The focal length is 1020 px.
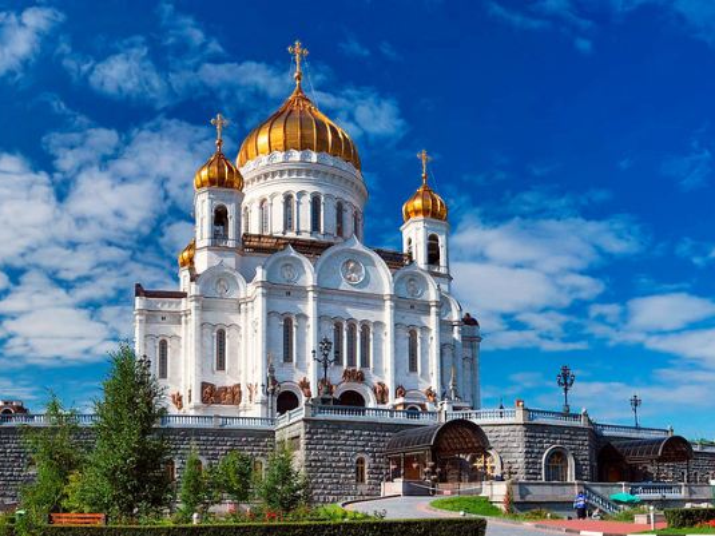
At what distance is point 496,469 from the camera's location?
4257 centimetres

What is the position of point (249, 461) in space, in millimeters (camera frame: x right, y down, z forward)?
(-4116, 7369, 38547)

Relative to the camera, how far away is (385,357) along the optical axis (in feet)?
185

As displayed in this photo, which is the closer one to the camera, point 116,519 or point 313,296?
point 116,519

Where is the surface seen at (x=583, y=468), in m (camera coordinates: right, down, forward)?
(9.66, 8.58, 44.02)

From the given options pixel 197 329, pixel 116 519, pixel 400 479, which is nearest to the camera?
pixel 116 519

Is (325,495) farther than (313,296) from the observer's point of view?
No

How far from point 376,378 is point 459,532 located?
3219 centimetres

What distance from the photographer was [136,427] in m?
27.1

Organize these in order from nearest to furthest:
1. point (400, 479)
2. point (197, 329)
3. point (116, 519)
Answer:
point (116, 519)
point (400, 479)
point (197, 329)

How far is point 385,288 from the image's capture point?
189ft

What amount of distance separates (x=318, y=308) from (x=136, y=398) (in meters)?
28.1

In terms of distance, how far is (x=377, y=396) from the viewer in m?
55.3

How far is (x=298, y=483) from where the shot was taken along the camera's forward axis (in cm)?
3442

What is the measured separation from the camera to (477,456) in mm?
43351

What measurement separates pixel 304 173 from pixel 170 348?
14213mm

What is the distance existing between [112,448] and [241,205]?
32.8 meters

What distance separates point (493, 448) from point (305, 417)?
8.05 m

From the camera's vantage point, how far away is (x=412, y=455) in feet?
140

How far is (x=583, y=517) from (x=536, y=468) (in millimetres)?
9045

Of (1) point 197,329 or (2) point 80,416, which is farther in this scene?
(1) point 197,329

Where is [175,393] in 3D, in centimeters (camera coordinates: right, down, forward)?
(-994, 688, 5531)

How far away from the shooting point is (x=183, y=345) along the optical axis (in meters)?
56.1
